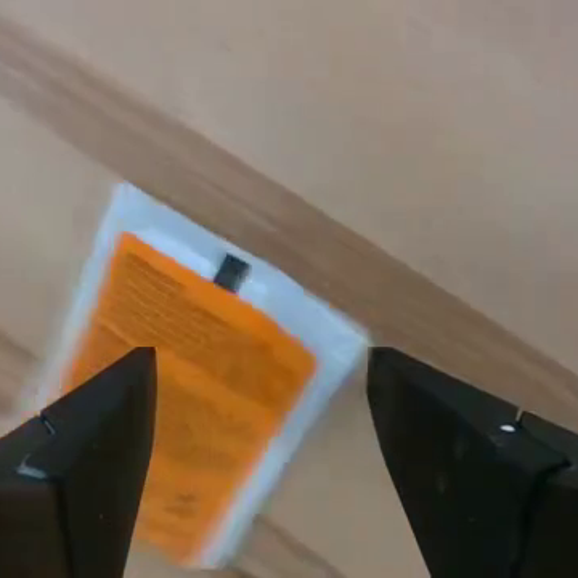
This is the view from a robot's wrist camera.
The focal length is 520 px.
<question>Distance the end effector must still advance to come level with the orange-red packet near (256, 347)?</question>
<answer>Around 1.7 cm to go.</answer>
